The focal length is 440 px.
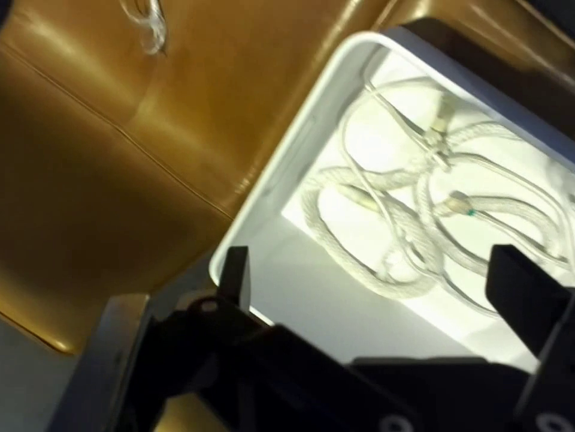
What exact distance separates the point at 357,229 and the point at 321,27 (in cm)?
23.4

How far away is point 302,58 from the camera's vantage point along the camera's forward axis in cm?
49.2

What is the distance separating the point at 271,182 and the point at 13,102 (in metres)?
0.391

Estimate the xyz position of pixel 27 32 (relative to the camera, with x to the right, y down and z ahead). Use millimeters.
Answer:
(-349, -247, 594)

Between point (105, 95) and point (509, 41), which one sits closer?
point (509, 41)

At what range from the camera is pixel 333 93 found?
0.389 m

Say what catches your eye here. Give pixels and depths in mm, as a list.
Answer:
- tan leather chair (178,120): 584 mm

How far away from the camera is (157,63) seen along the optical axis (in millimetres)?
563

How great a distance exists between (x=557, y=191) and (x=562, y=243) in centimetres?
5.9

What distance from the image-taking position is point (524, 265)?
13.8 cm

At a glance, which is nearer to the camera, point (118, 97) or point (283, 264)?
point (283, 264)

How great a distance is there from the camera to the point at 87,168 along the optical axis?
1.844 ft

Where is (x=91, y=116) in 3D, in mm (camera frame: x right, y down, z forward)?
(-268, -136, 604)

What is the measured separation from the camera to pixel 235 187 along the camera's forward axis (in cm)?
58.5

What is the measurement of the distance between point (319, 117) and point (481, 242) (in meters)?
0.241

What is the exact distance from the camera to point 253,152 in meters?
0.561

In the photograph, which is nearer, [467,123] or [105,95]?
[467,123]

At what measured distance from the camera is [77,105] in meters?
0.603
